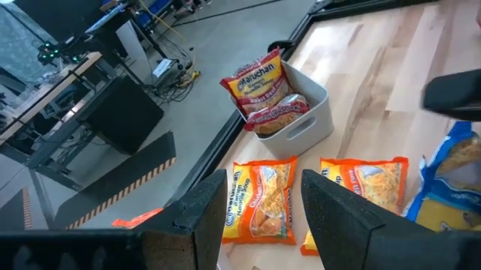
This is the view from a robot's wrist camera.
(1) For someone looking through this camera's viewfinder, is the orange packet seen at x=373, y=178 on their left or right?
Solution: right
(2) Would pushing the orange packet seen at x=373, y=178 toward the gripper mean moving it rightward in the camera's view?
Solution: no
